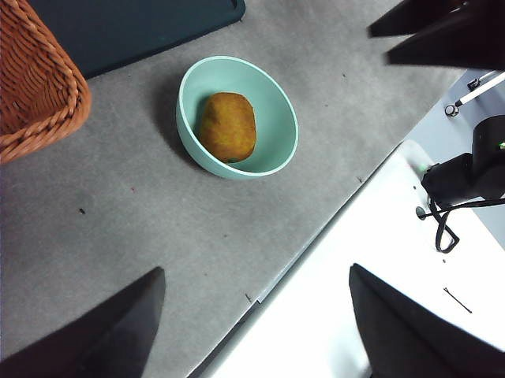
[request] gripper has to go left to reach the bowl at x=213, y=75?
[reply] yes
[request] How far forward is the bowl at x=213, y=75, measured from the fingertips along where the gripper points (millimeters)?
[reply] Around 263 millimeters forward.
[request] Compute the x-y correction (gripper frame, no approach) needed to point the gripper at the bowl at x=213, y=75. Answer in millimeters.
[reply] Shift 45 millimeters left and 53 millimeters up.
